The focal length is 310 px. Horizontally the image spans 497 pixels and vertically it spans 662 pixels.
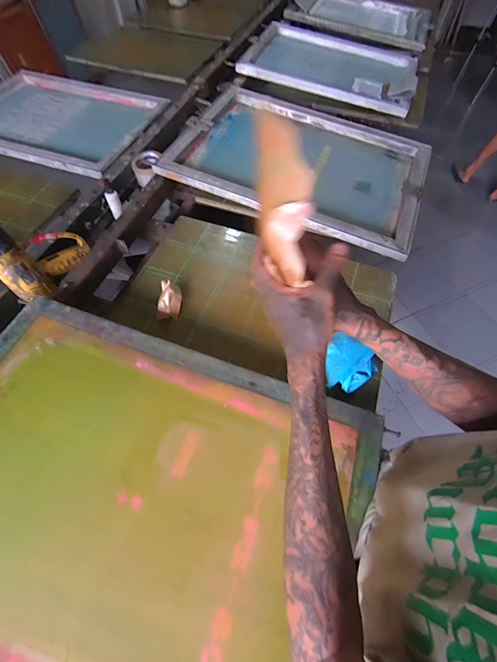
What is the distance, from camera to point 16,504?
464mm

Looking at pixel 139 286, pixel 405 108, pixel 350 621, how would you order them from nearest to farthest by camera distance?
pixel 350 621, pixel 139 286, pixel 405 108

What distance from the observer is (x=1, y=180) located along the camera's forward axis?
2.941 ft

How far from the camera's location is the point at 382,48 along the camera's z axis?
128.0 centimetres

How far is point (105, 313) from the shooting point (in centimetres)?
69.0

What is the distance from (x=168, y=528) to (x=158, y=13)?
7.298ft

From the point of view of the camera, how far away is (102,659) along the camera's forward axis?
0.382 metres

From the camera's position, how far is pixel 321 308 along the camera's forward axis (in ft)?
1.083

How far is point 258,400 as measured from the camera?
556mm

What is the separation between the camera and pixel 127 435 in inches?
21.00

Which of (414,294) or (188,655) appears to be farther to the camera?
(414,294)

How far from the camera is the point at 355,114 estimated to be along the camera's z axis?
1119 millimetres

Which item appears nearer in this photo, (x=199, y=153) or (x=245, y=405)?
(x=245, y=405)

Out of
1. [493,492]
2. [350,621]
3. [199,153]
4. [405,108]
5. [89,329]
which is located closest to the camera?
[493,492]

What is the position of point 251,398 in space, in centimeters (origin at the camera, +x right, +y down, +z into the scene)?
(0.6, 12.0, 55.8)

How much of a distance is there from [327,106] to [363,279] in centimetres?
79.8

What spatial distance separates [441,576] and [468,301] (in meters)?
1.606

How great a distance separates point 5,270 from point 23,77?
1023 mm

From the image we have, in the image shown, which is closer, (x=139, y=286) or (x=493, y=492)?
(x=493, y=492)

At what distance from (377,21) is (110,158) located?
4.705 ft

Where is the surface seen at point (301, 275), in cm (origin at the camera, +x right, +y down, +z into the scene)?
(5.3, -5.6, 31.2)

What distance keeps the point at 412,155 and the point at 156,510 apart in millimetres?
1153

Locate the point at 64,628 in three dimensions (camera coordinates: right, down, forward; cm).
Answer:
(-23.2, 37.6, 39.5)
